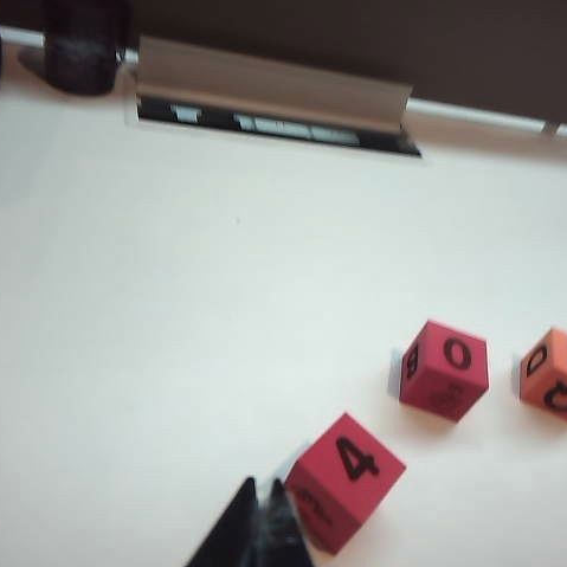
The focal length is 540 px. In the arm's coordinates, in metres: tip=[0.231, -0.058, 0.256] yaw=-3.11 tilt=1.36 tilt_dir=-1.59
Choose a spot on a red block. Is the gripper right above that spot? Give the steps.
Red block: pixel (340, 481)
Spot straight below the gripper: below the image
Gap right in the image ≈ 0.071 m
Gap up in the image ≈ 0.111 m
Image right, in the arm's axes = (cos(yaw), sin(yaw)) = (cos(-3.11), sin(-3.11)) = (-1.000, -0.032)
Image up, in the arm's axes = (-sin(yaw), cos(yaw)) = (0.032, -1.000)
Move = gap right * image right + gap up * image up = 0.071 * (-1.000, -0.032) + 0.111 * (0.032, -1.000) = (-0.067, -0.113) m
Goal = tip + move = (0.231, -0.058) + (-0.067, -0.113) = (0.164, -0.171) m
Distance to move = sqrt((-0.067)^2 + (-0.113)^2) = 0.131 m
Lined up (within 0.02 m)? 0.131 >= 0.02, so no
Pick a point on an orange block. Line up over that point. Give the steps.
Orange block: pixel (566, 371)
Spot straight below the gripper: below the image
Gap right in the image ≈ 0.265 m
Gap up in the image ≈ 0.237 m
Image right, in the arm's axes = (cos(yaw), sin(yaw)) = (cos(-3.11), sin(-3.11)) = (-1.000, -0.032)
Image up, in the arm's axes = (-sin(yaw), cos(yaw)) = (0.032, -1.000)
Move = gap right * image right + gap up * image up = 0.265 * (-1.000, -0.032) + 0.237 * (0.032, -1.000) = (-0.257, -0.245) m
Goal = tip + move = (0.231, -0.058) + (-0.257, -0.245) = (-0.026, -0.303) m
Distance to move = sqrt((-0.257)^2 + (-0.245)^2) = 0.355 m
Lined up before moving (within 0.02 m)? 0.355 >= 0.02, so no
